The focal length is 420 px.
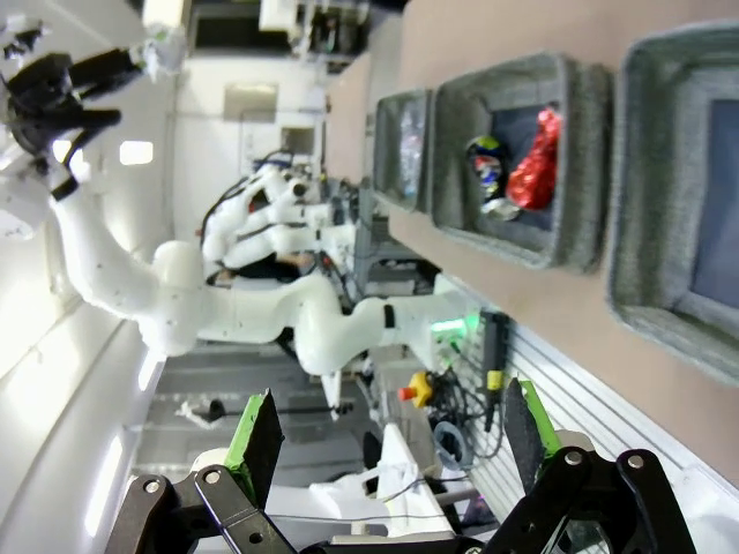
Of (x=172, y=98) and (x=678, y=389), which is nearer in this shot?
(x=678, y=389)

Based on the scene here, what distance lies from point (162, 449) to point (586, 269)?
4.01m

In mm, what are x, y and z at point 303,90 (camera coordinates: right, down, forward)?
(-857, -2613, 5180)

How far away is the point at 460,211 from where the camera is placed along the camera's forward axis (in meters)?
0.62

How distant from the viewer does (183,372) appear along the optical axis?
4.61 meters

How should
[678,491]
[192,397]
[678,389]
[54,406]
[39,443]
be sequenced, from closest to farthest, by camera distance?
[678,389]
[678,491]
[39,443]
[54,406]
[192,397]

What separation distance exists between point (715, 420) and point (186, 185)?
19.179 feet

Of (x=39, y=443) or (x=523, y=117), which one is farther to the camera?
(x=39, y=443)

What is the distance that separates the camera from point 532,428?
0.11m

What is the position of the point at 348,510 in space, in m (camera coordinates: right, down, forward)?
(-0.045, 0.524, 0.897)

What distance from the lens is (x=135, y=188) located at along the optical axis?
3.78m

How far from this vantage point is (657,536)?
62 mm

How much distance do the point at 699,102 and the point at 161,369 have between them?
5.22m

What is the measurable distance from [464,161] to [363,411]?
4143mm

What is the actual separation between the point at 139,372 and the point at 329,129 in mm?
2986

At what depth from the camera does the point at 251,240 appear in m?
2.05

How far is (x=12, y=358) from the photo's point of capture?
1.62 metres

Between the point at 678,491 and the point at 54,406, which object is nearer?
the point at 678,491

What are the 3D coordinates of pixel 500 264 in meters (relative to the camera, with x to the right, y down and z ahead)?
(0.193, -0.032, 0.593)

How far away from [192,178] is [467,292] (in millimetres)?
5177

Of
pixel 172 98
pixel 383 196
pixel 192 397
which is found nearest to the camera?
pixel 383 196

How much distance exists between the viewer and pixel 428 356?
98.9cm

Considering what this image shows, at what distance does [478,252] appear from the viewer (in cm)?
65.2
